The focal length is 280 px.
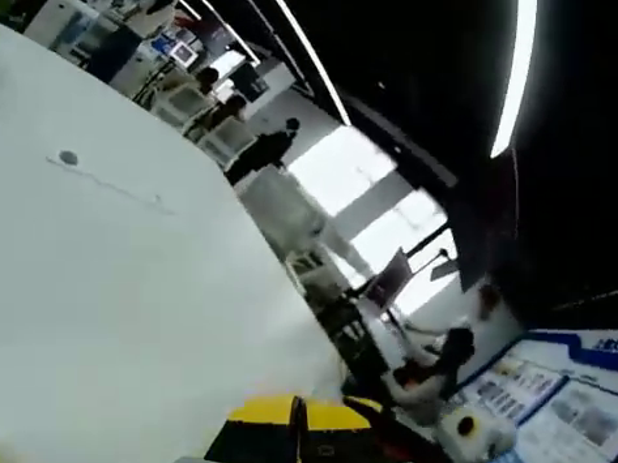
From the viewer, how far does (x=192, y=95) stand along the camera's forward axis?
220.9 centimetres

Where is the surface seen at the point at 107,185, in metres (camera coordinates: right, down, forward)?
(-0.331, -0.088, 0.368)

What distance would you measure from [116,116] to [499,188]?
1.169 m

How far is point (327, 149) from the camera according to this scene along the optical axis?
5611 millimetres

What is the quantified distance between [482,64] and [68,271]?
290.4 cm

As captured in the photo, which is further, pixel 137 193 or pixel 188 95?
pixel 188 95

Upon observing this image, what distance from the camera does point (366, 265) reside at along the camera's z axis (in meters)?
4.716

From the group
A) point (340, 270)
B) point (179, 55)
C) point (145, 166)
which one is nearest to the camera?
point (145, 166)

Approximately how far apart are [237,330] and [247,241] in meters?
0.383

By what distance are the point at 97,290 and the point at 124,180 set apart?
0.894 ft

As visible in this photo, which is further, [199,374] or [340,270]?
[340,270]

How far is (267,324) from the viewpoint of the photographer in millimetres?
518

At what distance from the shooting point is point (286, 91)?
6.317 meters

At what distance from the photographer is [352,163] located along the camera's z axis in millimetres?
5388

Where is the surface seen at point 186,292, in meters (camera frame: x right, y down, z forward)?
(-0.181, 0.087, 0.373)

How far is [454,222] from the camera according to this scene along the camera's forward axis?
78.2 centimetres

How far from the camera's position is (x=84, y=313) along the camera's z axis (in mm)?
195

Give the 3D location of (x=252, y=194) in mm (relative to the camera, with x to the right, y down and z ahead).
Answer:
(-306, -204, 1495)

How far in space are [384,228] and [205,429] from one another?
16.005 feet

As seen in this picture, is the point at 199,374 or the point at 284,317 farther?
the point at 284,317

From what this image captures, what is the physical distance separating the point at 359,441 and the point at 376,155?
5.635 metres

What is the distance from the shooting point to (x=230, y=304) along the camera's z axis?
0.459 m

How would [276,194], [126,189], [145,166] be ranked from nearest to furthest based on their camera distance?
[126,189]
[145,166]
[276,194]
